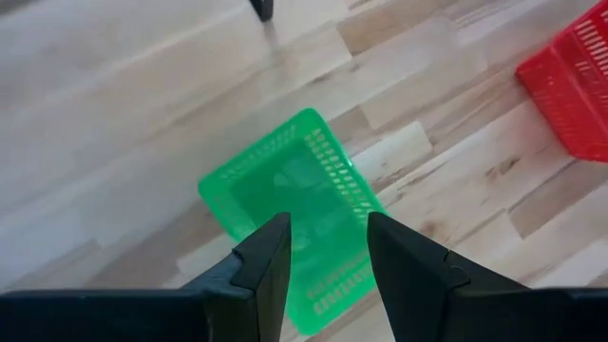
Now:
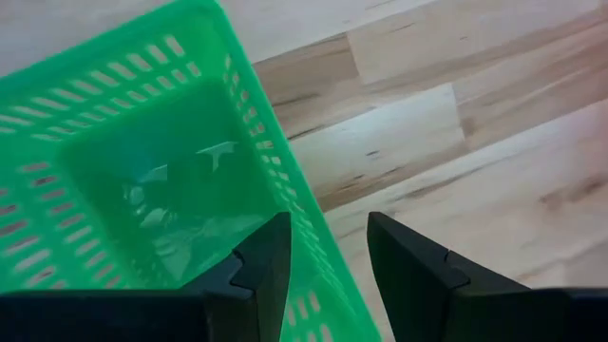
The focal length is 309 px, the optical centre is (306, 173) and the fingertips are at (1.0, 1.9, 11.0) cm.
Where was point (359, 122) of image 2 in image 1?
[375, 148]
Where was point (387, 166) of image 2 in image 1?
[393, 170]
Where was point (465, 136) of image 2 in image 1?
[433, 146]
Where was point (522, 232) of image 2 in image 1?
[478, 195]
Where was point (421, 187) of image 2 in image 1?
[415, 178]
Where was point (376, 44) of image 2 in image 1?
[375, 107]
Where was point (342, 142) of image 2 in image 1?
[367, 160]
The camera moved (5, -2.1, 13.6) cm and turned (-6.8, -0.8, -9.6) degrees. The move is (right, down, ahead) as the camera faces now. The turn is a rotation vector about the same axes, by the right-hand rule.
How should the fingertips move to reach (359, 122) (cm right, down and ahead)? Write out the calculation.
In image 1: (375, 148)
Lens distortion: small
With the camera's turn undone = (375, 148) rotated by (6.8, 0.8, 9.6) degrees = (387, 123)
Disparity in x = 387 - 359 = 28 px
Pixels from centre = 387 - 306 = 81 px
Depth = (focal length * move right - pixels from centre * move ahead) / disparity = (309 * 5 - 81 * 13.6) / 28 = (1545 - 1101.6) / 28 = 443.4 / 28 = 15.8 cm
Right of the camera = (x - centre x) * depth / focal length = (359 - 306) * 15.8 / 309 = 2.7 cm
Down from the camera = (y - centre y) * depth / focal length = (122 - 173) * 15.8 / 309 = -2.6 cm
From the fingertips = (right, down, depth) - fingertips = (2.7, -2.6, 15.8) - (1.0, 1.9, 11.0) = (1.7, -4.5, 4.8) cm
Between the fingers? no
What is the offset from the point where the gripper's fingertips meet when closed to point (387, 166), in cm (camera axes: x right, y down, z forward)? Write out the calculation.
In image 1: (393, 170)
Lens distortion: small
With the camera's turn undone = (393, 170) rotated by (6.8, 0.8, 9.6) degrees = (401, 148)
Disparity in y = 148 - 166 = -18 px
Pixels from centre = 148 - 173 = -25 px
Depth = (focal length * move down - pixels from centre * move ahead) / disparity = (309 * (-2.1) - (-25) * 13.6) / (-18) = (-648.9 - (-340)) / (-18) = -308.9 / (-18) = 17.2 cm
Right of the camera = (x - centre x) * depth / focal length = (387 - 306) * 17.2 / 309 = 4.5 cm
Down from the camera = (y - centre y) * depth / focal length = (166 - 173) * 17.2 / 309 = -0.4 cm
From the fingertips = (right, down, depth) - fingertips = (4.5, -0.4, 17.2) - (1.0, 1.9, 11.0) = (3.5, -2.3, 6.2) cm
Between the fingers? no
